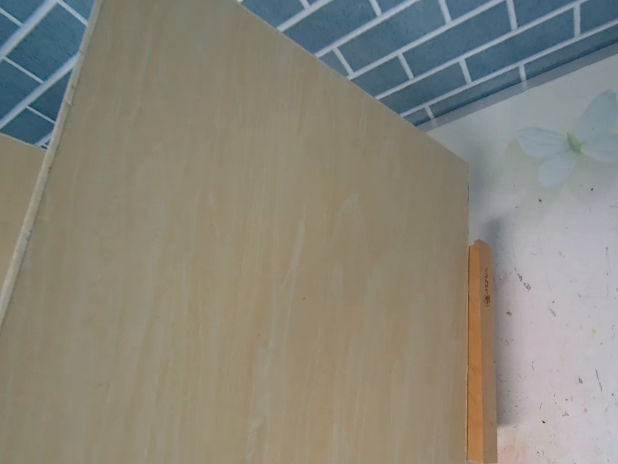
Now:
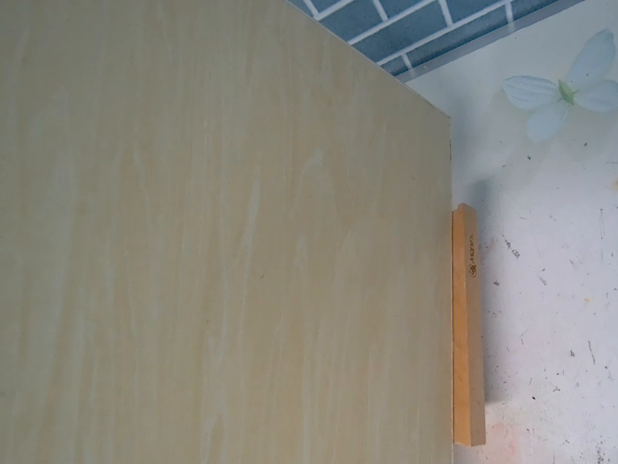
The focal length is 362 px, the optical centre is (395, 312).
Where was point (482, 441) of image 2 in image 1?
[493, 460]
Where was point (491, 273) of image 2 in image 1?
[504, 303]
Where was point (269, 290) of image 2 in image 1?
[309, 310]
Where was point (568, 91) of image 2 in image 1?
[575, 142]
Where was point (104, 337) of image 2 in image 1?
[179, 342]
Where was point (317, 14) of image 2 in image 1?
[352, 73]
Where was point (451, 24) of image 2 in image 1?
[470, 82]
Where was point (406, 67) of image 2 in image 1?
[428, 118]
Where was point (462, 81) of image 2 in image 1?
[478, 131]
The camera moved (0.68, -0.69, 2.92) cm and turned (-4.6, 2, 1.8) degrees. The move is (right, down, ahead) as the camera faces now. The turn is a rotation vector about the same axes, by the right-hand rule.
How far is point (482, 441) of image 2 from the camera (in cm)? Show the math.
Same point in image 1: (493, 460)
Lens distortion: small, but non-square pixels can throw off triangulation
Estimated depth ~ 29.3 cm
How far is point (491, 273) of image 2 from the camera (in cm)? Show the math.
Same point in image 1: (504, 303)
Lens distortion: small
With the camera's turn undone = (504, 303) rotated by (4.6, -2, -1.8) degrees = (490, 271)
Disparity in y = 271 - 273 = -2 px, too small to triangulate
Estimated depth ~ 36.1 cm
